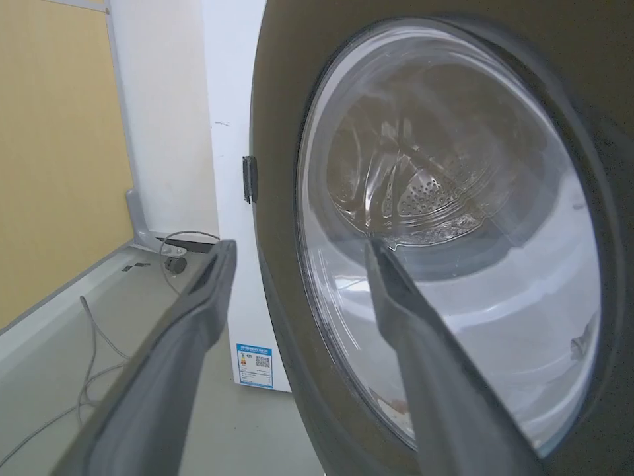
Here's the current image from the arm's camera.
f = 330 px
range to the surface at (79, 147) (meters)	0.81
the surface at (201, 120) behind the surface at (21, 30) (depth) (meters)	0.32
the surface at (139, 193) z-depth (meters)	1.06
the surface at (84, 102) distance to camera (meters)	0.80
the surface at (152, 43) depth from viewpoint (meters)	0.85
